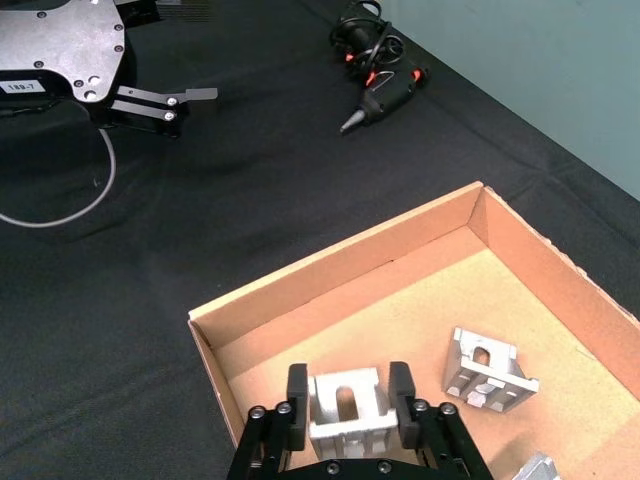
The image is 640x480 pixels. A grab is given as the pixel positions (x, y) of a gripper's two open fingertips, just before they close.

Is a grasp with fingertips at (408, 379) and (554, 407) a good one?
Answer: Yes

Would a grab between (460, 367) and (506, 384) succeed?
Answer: No

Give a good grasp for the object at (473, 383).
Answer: [[426, 355], [542, 397]]

